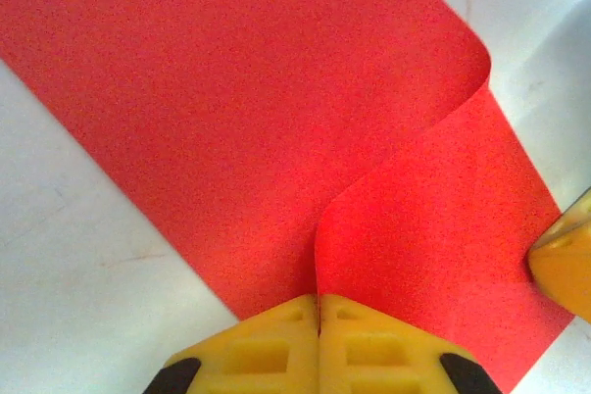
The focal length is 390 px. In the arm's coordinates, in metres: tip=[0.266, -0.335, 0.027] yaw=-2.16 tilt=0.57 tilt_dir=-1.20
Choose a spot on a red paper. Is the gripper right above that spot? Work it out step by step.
Red paper: pixel (238, 78)
Spot straight below the gripper: (307, 302)
Error right in the picture ~ -0.017 m
Error up in the picture ~ 0.058 m
Picture right, in the arm's axes = (cos(yaw), sin(yaw)) = (cos(-2.16), sin(-2.16)) = (-0.556, -0.831)
Picture up, in the arm's axes = (-sin(yaw), cos(yaw)) = (0.831, -0.556)
Move = error right * picture right + error up * picture up = -0.017 * (-0.556, -0.831) + 0.058 * (0.831, -0.556) = (0.058, -0.018) m
Target = tip + move = (0.266, -0.335) + (0.058, -0.018) = (0.324, -0.353) m
Length of the move = sqrt(0.058**2 + (-0.018)**2) = 0.061 m
Lined up (within 0.02 m)? 0.061 >= 0.02, so no
